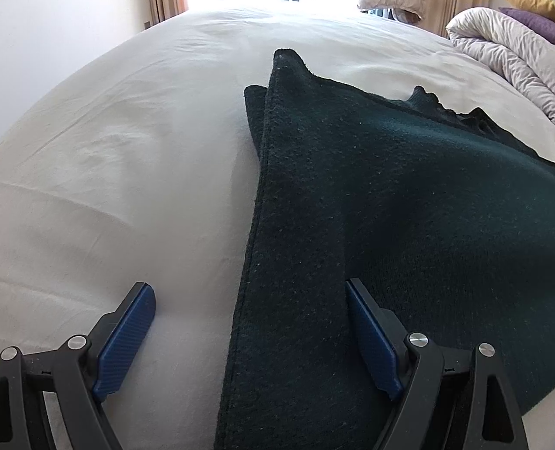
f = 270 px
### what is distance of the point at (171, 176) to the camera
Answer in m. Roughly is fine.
0.15

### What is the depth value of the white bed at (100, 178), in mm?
139

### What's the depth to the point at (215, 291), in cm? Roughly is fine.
11

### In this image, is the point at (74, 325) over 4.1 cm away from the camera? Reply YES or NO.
YES

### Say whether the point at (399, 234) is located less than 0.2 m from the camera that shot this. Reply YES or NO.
YES

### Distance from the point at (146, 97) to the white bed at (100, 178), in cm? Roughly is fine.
11

